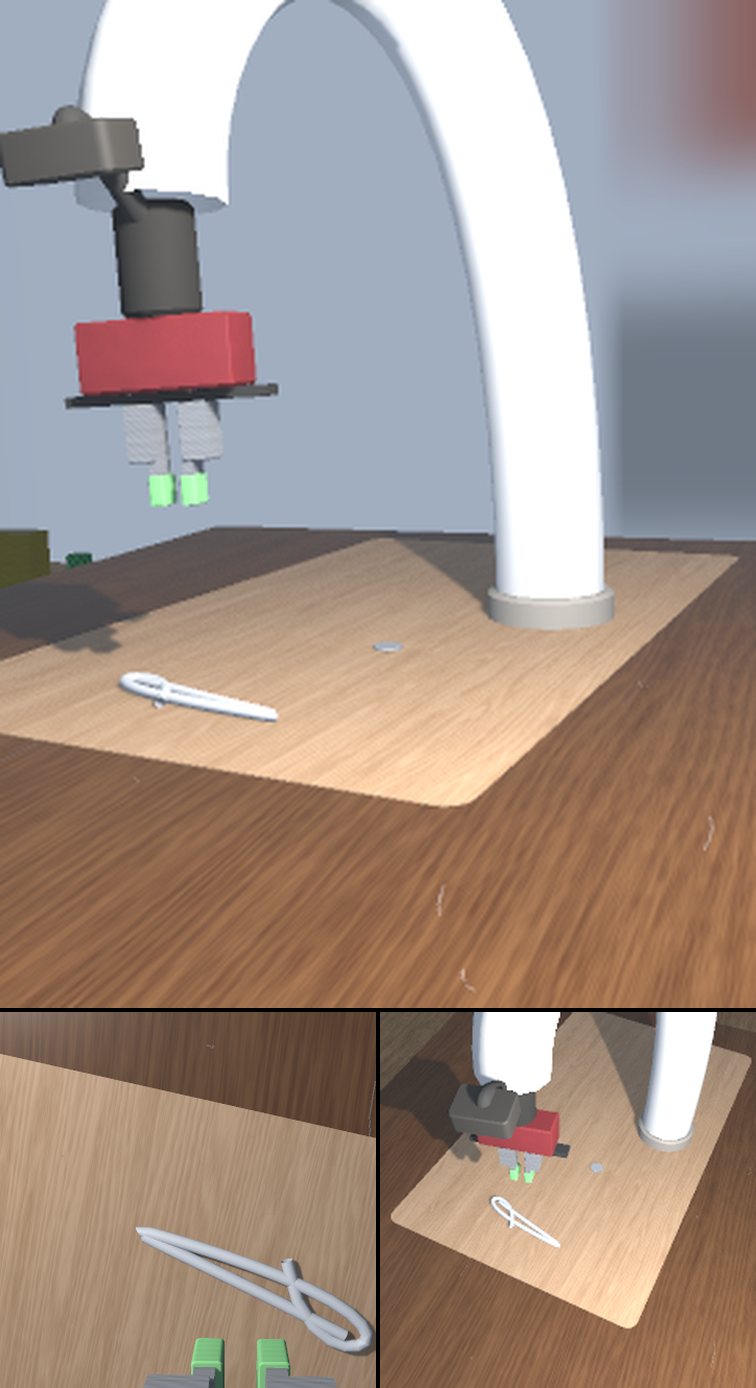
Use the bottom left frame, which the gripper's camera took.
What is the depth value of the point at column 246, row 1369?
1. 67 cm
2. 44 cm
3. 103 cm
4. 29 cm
4
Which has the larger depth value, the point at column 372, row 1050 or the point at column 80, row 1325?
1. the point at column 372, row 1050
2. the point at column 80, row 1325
2
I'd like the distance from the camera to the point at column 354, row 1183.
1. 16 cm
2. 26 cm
2
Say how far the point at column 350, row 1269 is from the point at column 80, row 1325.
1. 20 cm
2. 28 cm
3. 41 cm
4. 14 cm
4
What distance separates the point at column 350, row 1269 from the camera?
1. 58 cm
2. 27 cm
2
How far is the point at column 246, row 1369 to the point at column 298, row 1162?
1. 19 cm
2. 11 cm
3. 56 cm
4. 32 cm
2
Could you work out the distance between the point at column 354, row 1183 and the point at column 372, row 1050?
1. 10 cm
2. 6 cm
2
